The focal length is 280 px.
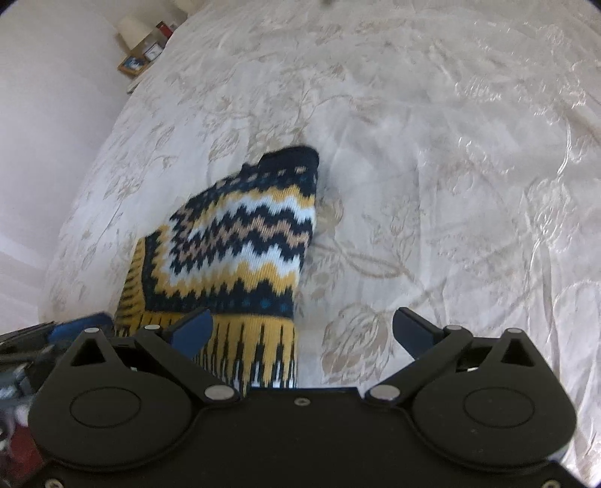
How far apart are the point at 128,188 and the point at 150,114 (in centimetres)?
26.3

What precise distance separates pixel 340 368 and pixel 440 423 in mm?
141

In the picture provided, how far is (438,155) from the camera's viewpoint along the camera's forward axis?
201mm

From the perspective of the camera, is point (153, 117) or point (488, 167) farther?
point (153, 117)

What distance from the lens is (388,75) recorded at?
0.27m

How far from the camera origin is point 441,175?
0.647 ft

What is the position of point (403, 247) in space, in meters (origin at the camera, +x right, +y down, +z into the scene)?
(0.071, -0.001, 0.191)

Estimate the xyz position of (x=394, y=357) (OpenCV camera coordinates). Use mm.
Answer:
(59, 71, 166)

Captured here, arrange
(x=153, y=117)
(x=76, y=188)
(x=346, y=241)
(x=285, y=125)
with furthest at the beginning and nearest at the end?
(x=76, y=188)
(x=153, y=117)
(x=285, y=125)
(x=346, y=241)

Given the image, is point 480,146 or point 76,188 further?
point 76,188

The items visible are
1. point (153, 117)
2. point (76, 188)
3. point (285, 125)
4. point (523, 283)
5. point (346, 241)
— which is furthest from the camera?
point (76, 188)

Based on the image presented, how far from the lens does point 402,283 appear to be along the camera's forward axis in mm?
183

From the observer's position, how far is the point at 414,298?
0.18 metres

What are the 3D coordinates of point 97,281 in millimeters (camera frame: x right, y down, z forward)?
(-357, 58, 389)

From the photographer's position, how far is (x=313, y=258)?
8.62 inches

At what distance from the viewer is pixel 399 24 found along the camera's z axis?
0.30m

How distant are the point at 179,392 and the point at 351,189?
0.663 feet

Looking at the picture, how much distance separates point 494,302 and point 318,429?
6.56 inches

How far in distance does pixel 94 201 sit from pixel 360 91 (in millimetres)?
630

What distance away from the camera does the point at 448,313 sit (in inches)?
6.55

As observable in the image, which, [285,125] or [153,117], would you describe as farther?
[153,117]

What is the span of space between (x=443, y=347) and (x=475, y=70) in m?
0.30

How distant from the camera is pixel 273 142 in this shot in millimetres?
298
